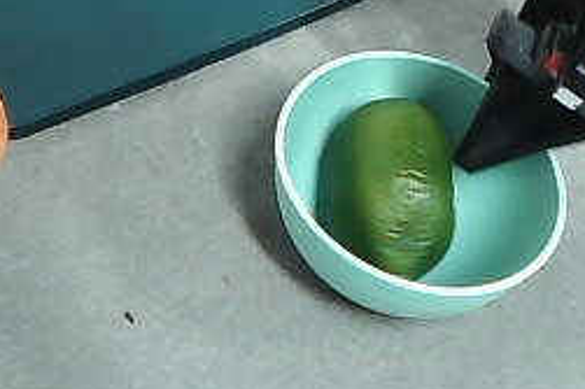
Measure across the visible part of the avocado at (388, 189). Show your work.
Physical size ≈ 4.3 cm
Edges: (347, 192), (451, 185)
Size in the image = √((451 - 347)² + (192 - 185)²) = 104 px
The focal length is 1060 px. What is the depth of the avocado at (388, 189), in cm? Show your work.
Distance = focal length · physical size / size in the image = 1060 · 4.3 / 104 = 43.8 cm
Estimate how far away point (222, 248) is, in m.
0.45
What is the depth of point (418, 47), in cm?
55.3
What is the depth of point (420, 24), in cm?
56.6
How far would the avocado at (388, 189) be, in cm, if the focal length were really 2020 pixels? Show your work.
Distance = focal length · physical size / size in the image = 2020 · 4.3 / 104 = 83.5 cm
